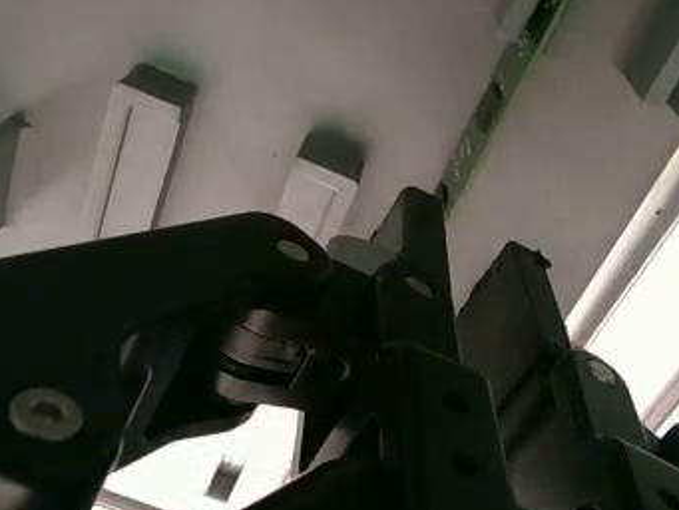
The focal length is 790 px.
Figure out whether the spot at pixel (373, 178) or the spot at pixel (347, 265) is nearer the camera.
Should be the spot at pixel (347, 265).
which is nearer, the spot at pixel (68, 40) or the spot at pixel (445, 499)
The spot at pixel (445, 499) is closer to the camera.
depth from camera for the spot at pixel (307, 180)
It's roughly 206 millimeters from the lens.
how far away is the spot at pixel (449, 395) from the camera in this shot
I'd say 91 millimeters.
